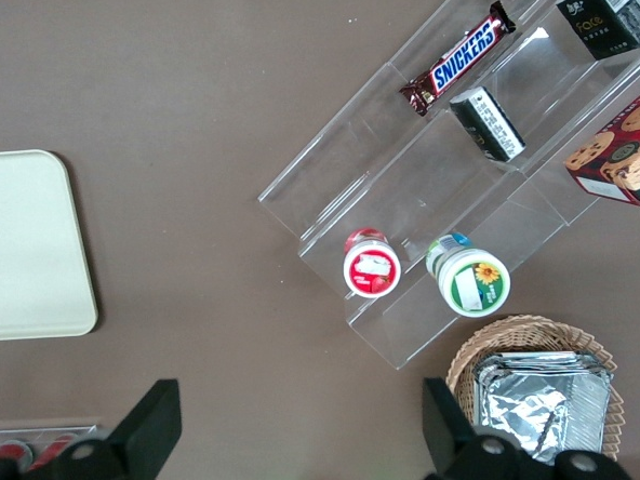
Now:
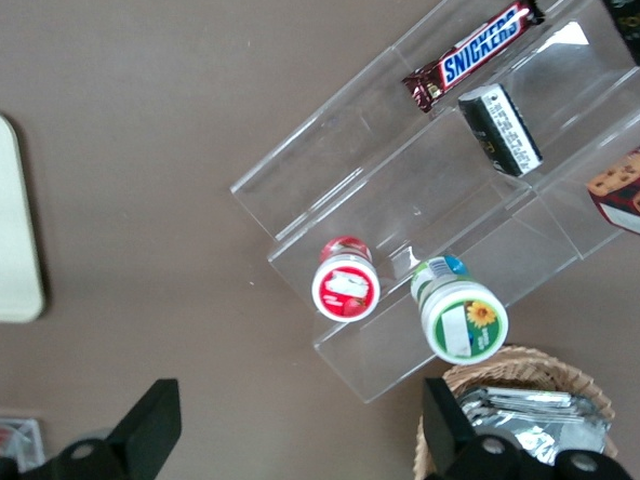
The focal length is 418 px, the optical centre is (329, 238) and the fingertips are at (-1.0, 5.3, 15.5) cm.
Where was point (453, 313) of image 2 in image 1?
[464, 274]
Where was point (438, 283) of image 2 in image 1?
[449, 254]
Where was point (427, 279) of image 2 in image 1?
[439, 253]
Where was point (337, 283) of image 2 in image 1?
[364, 265]
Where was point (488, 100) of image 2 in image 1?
[474, 100]
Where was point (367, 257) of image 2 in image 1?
[386, 243]
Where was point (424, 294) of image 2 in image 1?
[438, 265]
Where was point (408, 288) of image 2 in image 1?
[423, 265]
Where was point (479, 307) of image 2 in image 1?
[485, 267]
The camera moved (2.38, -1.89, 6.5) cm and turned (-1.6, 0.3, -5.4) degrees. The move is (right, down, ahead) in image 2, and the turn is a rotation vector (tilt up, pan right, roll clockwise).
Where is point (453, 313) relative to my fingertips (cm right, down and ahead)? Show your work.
Same point in image 1: (464, 274)
Lens distortion: small
Corrected for the turn = (464, 274) rotated by (1.6, -0.3, 5.4) degrees = (458, 275)
Shift in y = 275 - 313 = -38 px
Pixels from centre = 275 - 238 = 37 px
Depth = (focal length * move down - pixels from centre * move ahead) / shift = (418 * (-1.89) - 37 * 6.5) / (-38) = (-790.02 - 240.5) / (-38) = -1030.52 / (-38) = 27.1 cm
Right of the camera = (x - centre x) * depth / focal length = (453 - 329) * 27.1 / 418 = 8.0 cm
Down from the camera = (y - centre y) * depth / focal length = (313 - 238) * 27.1 / 418 = 4.9 cm
From the fingertips = (right, down, depth) - fingertips = (8.0, 4.9, 27.1) - (-1.0, 5.3, 15.5) = (9.0, -0.4, 11.6) cm
Would closing now pinch that exact spot? no
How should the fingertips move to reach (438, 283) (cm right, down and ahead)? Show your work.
Same point in image 1: (449, 254)
Lens distortion: small
Corrected for the turn = (449, 254) rotated by (1.6, -0.3, 5.4) degrees = (445, 253)
Shift in y = 253 - 283 = -30 px
Pixels from centre = 253 - 238 = 15 px
Depth = (focal length * move down - pixels from centre * move ahead) / shift = (418 * (-1.89) - 15 * 6.5) / (-30) = (-790.02 - 97.5) / (-30) = -887.52 / (-30) = 29.6 cm
Right of the camera = (x - centre x) * depth / focal length = (438 - 329) * 29.6 / 418 = 7.7 cm
Down from the camera = (y - centre y) * depth / focal length = (283 - 238) * 29.6 / 418 = 3.2 cm
From the fingertips = (right, down, depth) - fingertips = (7.7, 3.2, 29.6) - (-1.0, 5.3, 15.5) = (8.7, -2.1, 14.1) cm
Would closing now pinch that exact spot? no
